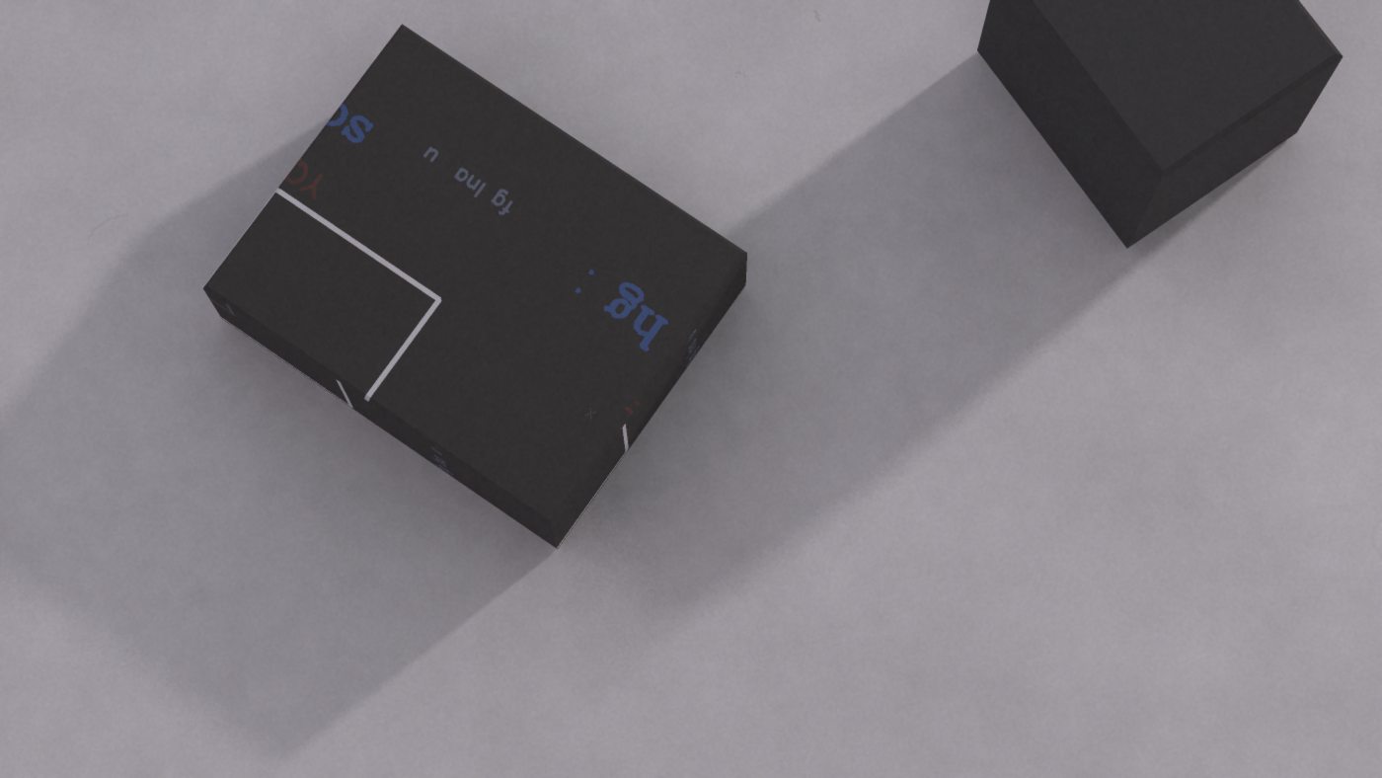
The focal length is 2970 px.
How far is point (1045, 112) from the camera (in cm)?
63.1
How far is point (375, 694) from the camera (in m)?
0.62
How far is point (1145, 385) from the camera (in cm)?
63.2
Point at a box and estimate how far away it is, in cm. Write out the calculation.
Pixel: (479, 284)
Endpoints: (300, 159), (659, 405)
Size in pixels = √((659 − 300)² + (405 − 159)²) = 435 px
Real size ≈ 9.0 cm
Distance = focal length × real size ÷ size in pixels = 2970 × 9.0 ÷ 435 = 61.4 cm
